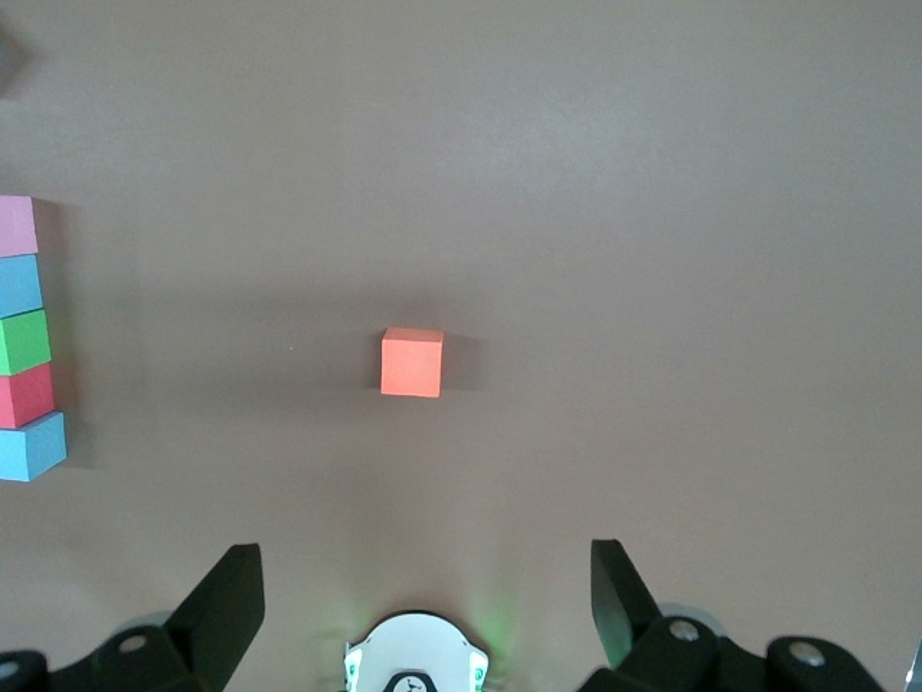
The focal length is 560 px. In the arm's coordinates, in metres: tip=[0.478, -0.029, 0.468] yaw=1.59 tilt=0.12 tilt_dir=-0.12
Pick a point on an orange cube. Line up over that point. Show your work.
Orange cube: pixel (412, 361)
Going straight down, the gripper lands at: (457, 301)
Error right in the picture ~ -0.046 m
Error up in the picture ~ -0.053 m
Picture right, in the arm's axes = (cos(yaw), sin(yaw)) = (cos(1.59), sin(1.59)) = (-0.019, 1.000)
Picture up, in the arm's axes = (-sin(yaw), cos(yaw)) = (-1.000, -0.019)
Move = error right * picture right + error up * picture up = -0.046 * (-0.019, 1.000) + (-0.053) * (-1.000, -0.019) = (0.054, -0.045) m
Target = tip + move = (0.478, -0.029) + (0.054, -0.045) = (0.532, -0.074) m
Length of the move = sqrt(0.054**2 + (-0.045)**2) = 0.070 m
Lined up to begin with (within 0.02 m)? 0.070 >= 0.02, so no
